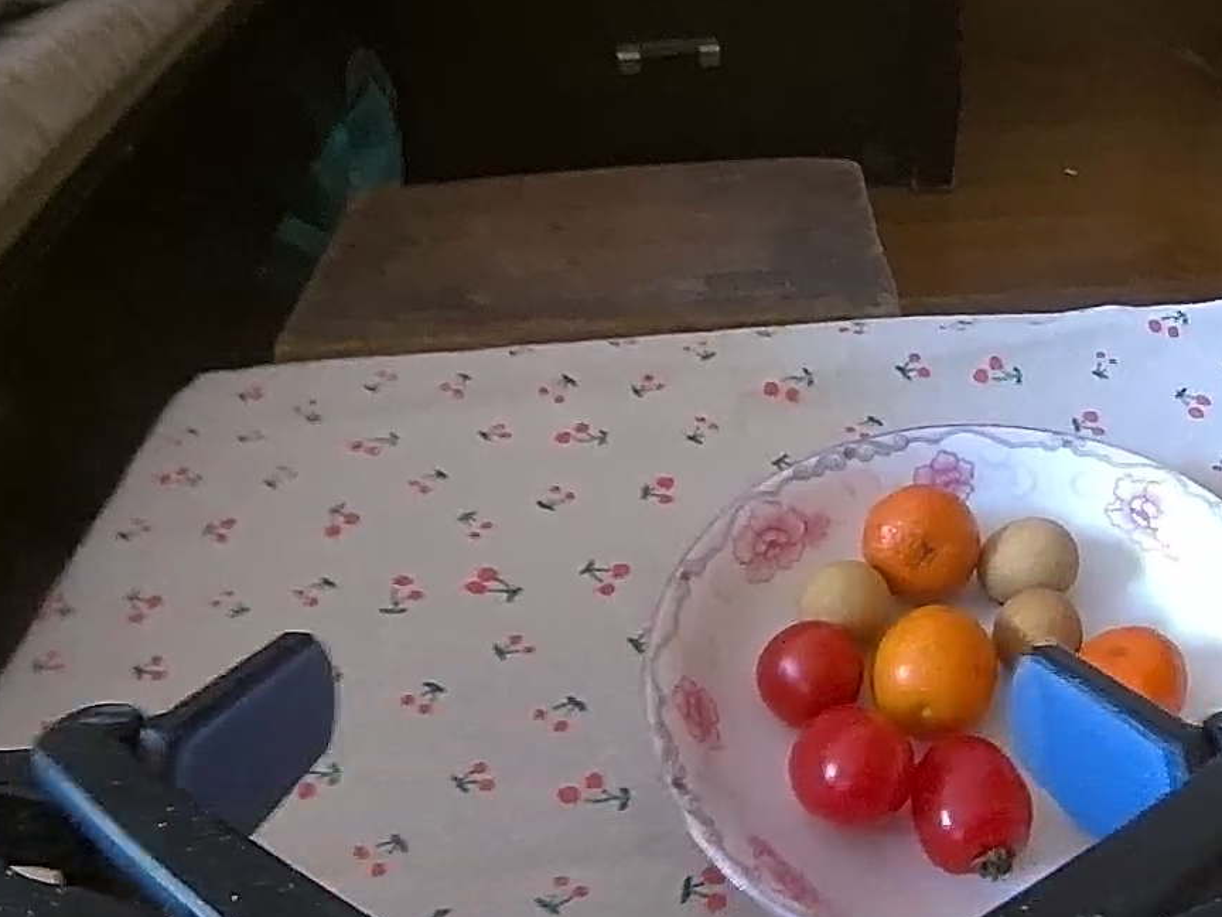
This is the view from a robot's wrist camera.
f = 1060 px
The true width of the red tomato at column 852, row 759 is 2.9 cm.
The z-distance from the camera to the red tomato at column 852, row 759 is 23.3 cm.
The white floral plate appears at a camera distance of 29.2 cm.
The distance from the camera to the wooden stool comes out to 49.1 cm.
